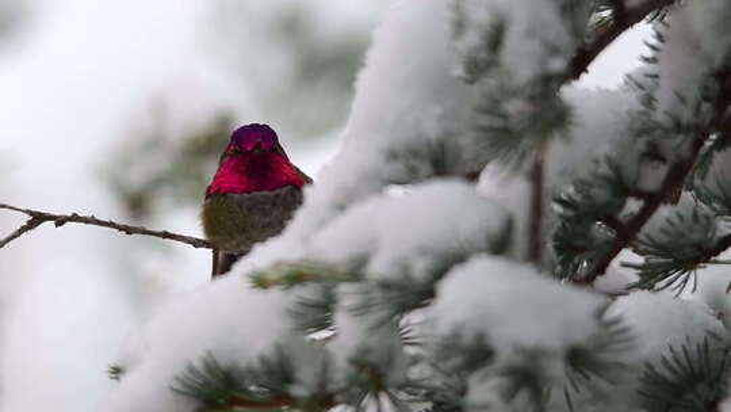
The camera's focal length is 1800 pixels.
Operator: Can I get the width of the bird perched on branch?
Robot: 4.1 cm
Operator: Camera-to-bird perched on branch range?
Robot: 84.8 cm
